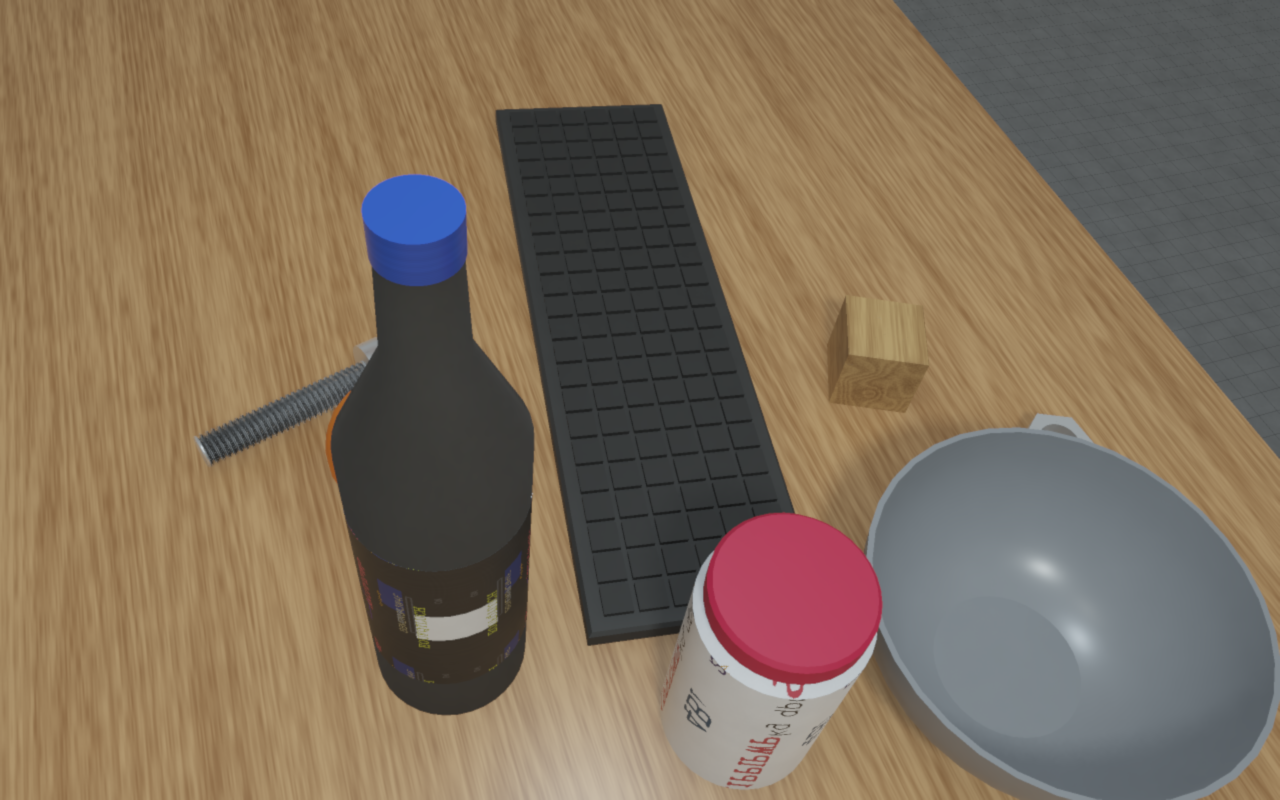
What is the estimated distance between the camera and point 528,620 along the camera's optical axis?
55.5 cm

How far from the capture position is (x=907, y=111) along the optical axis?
34.15 inches

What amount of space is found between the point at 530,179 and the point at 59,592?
1.295 ft

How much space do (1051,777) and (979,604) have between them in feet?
0.331

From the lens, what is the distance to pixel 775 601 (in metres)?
0.420

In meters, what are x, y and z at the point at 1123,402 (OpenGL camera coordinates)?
(0.321, -0.002, -0.695)

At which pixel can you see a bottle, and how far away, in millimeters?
(435,466), 362 millimeters

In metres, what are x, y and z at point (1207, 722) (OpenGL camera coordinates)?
(0.277, -0.157, -0.510)

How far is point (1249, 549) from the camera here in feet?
2.077

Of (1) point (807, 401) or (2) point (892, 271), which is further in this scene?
(2) point (892, 271)

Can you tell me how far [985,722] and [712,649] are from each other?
202 millimetres

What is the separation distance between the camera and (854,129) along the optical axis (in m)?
0.845

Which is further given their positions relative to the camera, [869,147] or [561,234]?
[869,147]

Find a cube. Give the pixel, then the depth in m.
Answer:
(877,354), 0.631 m

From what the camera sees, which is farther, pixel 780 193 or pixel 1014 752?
pixel 780 193

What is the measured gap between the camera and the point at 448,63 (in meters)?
0.842

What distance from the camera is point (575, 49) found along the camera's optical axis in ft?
2.858

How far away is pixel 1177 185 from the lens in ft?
6.480

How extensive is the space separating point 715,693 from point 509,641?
10.5 cm
